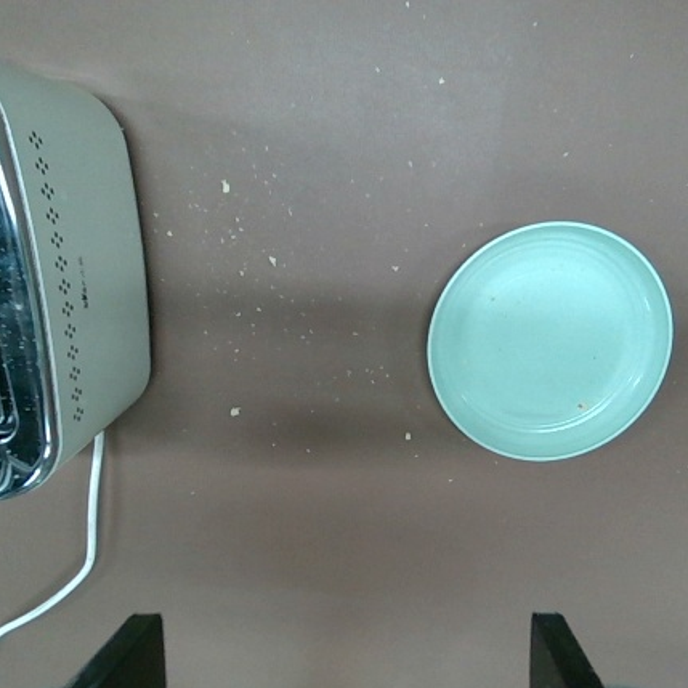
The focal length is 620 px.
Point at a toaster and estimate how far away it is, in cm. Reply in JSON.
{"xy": [10, 297], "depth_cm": 32.3}
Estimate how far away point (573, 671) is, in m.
0.121
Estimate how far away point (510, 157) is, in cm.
47.8
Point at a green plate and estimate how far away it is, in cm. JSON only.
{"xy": [549, 345], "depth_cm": 52.1}
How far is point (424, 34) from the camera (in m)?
0.449
